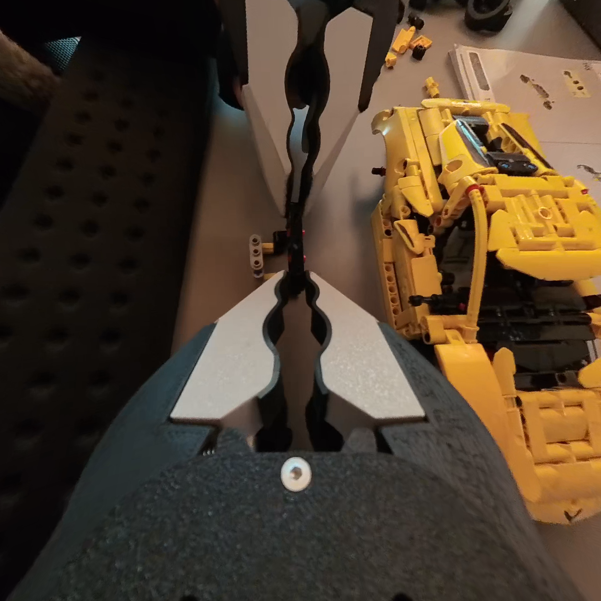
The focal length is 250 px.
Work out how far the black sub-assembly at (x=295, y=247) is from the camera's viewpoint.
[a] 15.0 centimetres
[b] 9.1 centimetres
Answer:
a
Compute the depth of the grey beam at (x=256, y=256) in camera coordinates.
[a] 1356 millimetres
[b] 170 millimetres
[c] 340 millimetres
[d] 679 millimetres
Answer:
b
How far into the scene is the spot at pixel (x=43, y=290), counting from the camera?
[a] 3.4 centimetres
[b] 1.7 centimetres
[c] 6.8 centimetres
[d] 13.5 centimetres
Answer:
d
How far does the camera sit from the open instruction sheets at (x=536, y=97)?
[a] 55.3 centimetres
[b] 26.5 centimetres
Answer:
b
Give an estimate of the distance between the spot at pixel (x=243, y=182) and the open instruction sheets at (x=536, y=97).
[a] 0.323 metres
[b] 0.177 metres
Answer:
a
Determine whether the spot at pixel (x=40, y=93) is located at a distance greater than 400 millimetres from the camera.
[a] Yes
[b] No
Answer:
b
